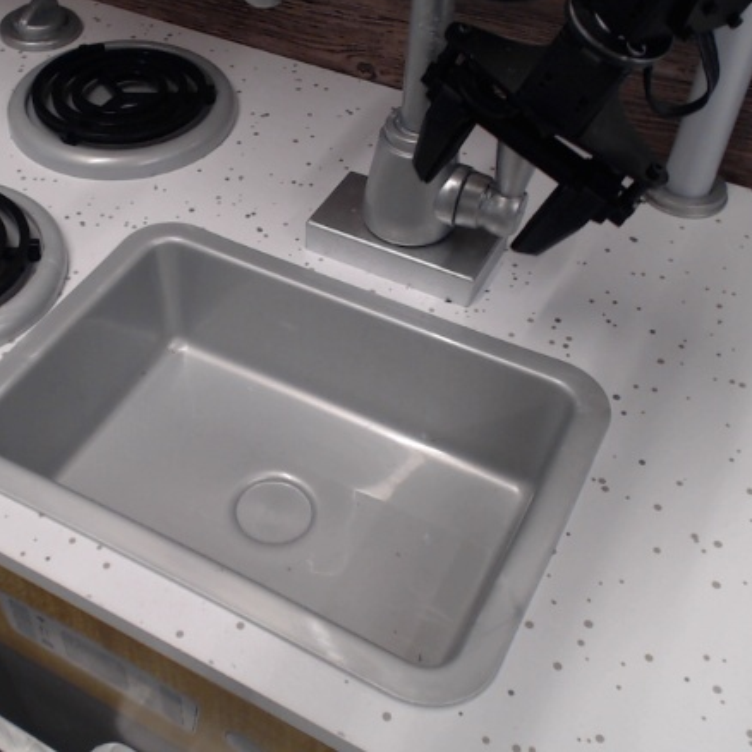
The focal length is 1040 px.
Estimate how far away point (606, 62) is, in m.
0.37
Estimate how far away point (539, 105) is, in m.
0.40
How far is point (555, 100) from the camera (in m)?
0.39
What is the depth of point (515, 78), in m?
0.41
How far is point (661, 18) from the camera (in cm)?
35.1
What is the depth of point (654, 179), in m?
0.40
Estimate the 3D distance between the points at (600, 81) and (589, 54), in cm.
1.1
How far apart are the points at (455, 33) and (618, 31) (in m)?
0.07
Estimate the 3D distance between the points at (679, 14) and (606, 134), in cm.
6.1
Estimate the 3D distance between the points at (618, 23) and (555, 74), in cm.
3.3
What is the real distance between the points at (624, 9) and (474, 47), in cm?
6.7
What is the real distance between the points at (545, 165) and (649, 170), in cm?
4.1
